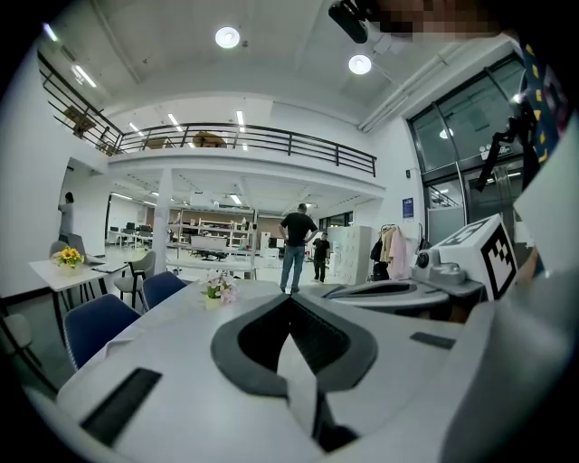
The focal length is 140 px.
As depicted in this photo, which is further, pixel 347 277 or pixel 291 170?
pixel 347 277

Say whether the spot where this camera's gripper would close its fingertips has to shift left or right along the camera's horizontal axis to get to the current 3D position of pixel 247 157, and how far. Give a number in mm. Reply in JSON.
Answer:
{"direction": "left", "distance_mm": 839}

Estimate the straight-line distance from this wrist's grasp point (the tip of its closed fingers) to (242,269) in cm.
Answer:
278.0

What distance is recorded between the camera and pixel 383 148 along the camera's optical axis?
3.18m

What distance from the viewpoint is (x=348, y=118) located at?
327.8 centimetres

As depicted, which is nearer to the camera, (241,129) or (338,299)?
(338,299)

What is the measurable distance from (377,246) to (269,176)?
2.94 meters

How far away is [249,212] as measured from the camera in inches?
106.68

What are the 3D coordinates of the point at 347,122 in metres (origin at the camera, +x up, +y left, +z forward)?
(3.357, -1.836, 3.440)

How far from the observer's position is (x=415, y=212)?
2381mm

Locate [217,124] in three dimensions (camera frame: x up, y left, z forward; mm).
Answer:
(2514, 1699, 2563)

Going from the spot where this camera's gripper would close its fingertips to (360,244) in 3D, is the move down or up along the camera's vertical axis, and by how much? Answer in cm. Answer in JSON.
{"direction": "down", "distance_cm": 37.1}

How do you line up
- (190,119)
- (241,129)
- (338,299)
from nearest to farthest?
(338,299)
(241,129)
(190,119)

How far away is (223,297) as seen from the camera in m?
0.54

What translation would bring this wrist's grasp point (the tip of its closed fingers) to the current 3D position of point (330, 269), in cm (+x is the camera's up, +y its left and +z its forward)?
(-149.5, -158.7, 490.4)

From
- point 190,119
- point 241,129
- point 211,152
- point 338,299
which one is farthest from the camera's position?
point 190,119

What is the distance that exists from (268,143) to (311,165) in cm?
114.5

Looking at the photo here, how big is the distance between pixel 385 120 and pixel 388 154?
1.15 meters

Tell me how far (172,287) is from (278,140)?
3.38 metres

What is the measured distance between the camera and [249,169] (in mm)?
2575

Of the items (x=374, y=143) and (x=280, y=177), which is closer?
(x=280, y=177)

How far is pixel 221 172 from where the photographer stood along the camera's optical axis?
8.615 ft

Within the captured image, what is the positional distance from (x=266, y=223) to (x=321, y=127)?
3936 mm

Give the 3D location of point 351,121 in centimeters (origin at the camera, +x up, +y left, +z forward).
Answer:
(336.9, -194.0, 338.6)

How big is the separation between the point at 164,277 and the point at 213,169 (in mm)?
2429

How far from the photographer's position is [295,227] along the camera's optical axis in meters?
2.87

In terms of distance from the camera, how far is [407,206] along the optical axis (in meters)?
2.59
